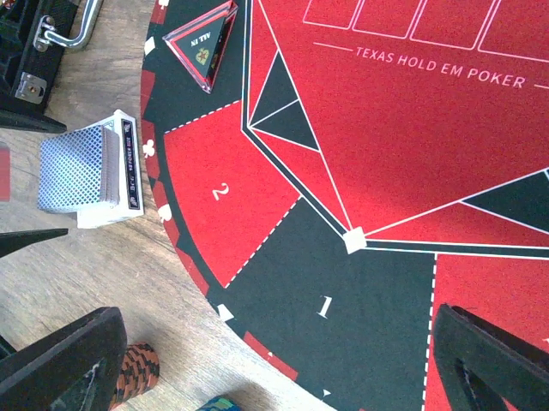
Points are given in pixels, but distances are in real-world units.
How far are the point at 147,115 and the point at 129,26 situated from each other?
0.098 metres

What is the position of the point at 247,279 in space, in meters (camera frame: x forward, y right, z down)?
(0.235, -0.018, 0.052)

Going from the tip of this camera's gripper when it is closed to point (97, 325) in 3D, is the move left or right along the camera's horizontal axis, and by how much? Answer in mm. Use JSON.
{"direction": "left", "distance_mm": 45}

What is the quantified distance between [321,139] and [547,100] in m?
0.118

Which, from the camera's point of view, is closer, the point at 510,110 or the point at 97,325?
the point at 97,325

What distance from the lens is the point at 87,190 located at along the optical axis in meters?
0.262

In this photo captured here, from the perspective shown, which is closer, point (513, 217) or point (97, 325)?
point (97, 325)

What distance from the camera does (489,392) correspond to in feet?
0.257

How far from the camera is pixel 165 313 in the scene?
269 mm

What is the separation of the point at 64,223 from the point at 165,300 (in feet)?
0.504

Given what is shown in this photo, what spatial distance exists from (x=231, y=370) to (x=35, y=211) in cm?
28.3

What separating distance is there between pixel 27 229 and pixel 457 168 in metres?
0.419

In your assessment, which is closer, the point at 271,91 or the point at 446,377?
the point at 446,377

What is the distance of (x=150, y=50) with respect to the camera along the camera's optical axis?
29.5 cm

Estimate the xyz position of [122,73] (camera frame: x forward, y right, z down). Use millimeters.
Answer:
(313, -142, -125)

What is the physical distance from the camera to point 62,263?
33.4 centimetres

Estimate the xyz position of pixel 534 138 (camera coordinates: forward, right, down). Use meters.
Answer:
(0.166, 0.131, -0.034)

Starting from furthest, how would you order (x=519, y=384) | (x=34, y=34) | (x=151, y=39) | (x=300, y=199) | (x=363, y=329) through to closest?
(x=34, y=34) > (x=151, y=39) > (x=300, y=199) > (x=363, y=329) > (x=519, y=384)

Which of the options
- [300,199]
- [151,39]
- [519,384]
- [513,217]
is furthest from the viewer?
[151,39]

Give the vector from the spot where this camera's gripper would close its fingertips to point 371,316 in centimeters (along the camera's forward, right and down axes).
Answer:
(10.0, 5.6, 3.1)

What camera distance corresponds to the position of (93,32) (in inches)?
13.30

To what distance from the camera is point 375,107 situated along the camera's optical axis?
0.665ft

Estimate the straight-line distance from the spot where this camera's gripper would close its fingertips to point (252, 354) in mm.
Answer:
154

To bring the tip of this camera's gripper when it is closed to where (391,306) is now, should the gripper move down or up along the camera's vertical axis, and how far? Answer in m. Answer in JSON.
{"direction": "down", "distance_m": 0.023}

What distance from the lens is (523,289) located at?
0.537 ft

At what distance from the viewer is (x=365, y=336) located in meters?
0.196

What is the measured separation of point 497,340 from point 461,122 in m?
0.145
